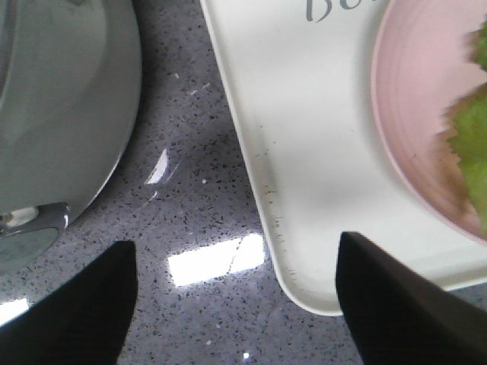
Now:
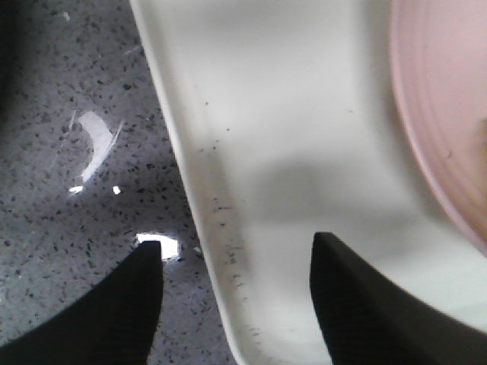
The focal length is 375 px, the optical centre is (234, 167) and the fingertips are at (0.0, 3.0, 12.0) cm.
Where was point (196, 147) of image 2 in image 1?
[255, 153]
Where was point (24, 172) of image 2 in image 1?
[147, 170]
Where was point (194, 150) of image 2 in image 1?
[254, 154]
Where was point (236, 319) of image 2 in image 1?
[281, 264]
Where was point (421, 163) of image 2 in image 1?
[390, 158]
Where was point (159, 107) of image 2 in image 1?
[231, 129]
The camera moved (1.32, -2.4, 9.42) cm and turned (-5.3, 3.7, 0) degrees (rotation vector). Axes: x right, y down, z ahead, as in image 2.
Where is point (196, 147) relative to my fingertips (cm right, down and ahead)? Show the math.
Same point in image 1: (255, 153)
Lens distortion: small
With the camera's turn undone = (255, 153) rotated by (5.3, -3.7, 0) degrees = (231, 118)
Parallax in x = 231 - 196 = 35 px
Pixels from centre = 231 - 234 = -3 px
Depth = (focal length × move right - pixels from centre × move ahead) / parallax = (375 × 1.32 - (-3) × 9.42) / 35 = (495 - (-28.26)) / 35 = 523.26 / 35 = 15.0 cm
Right of the camera = (x - centre x) × depth / focal length = (196 - 234) × 15.0 / 375 = -1.5 cm
Down from the camera = (y - centre y) × depth / focal length = (147 - 167) × 15.0 / 375 = -0.8 cm
Offset = (right, down, depth) - fingertips = (-1.5, -0.8, 15.0) - (0.0, 3.0, 12.0) = (-1.5, -3.8, 3.0) cm
Is that point where the fingertips would close? no
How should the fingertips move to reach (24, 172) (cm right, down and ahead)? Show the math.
Same point in image 1: (147, 170)
Lens distortion: small
With the camera's turn undone = (147, 170) rotated by (5.3, -3.7, 0) degrees = (121, 135)
Parallax in x = 121 - 24 = 97 px
Pixels from centre = 121 - 234 = -113 px
Depth = (focal length × move right - pixels from centre × move ahead) / parallax = (375 × 1.32 - (-113) × 9.42) / 97 = (495 - (-1064.46)) / 97 = 1559.46 / 97 = 16.1 cm
Right of the camera = (x - centre x) × depth / focal length = (24 - 234) × 16.1 / 375 = -9.0 cm
Down from the camera = (y - centre y) × depth / focal length = (172 - 167) × 16.1 / 375 = 0.2 cm
Offset = (right, down, depth) - fingertips = (-9.0, 0.2, 16.1) - (0.0, 3.0, 12.0) = (-9.0, -2.8, 4.1) cm
Is that point where the fingertips would close? no
